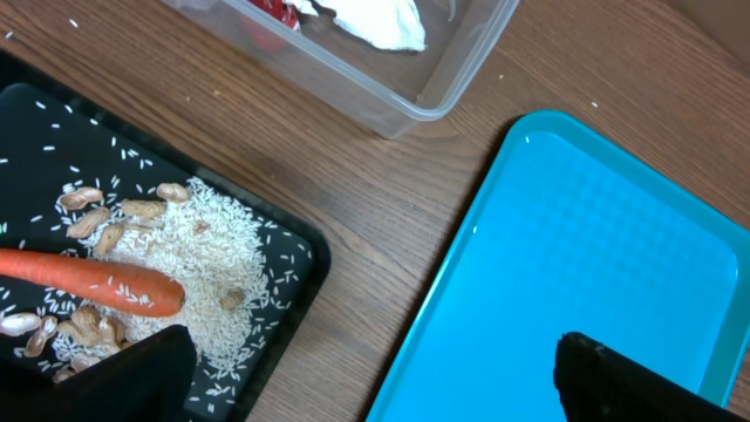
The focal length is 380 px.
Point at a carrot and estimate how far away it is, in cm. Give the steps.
Pixel: (95, 281)
Edge pixels: (86, 298), (96, 260)
Apparent span = sqrt((96 - 86)^2 + (298 - 260)^2) = 39 px
True span ≈ 2.5 cm
Distance = focal length * true span / apparent span = 380 * 2.5 / 39 = 24.4 cm
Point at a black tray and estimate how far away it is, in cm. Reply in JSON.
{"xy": [34, 152], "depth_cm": 26.6}
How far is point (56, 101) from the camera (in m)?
0.270
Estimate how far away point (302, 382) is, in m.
0.293
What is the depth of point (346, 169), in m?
0.312
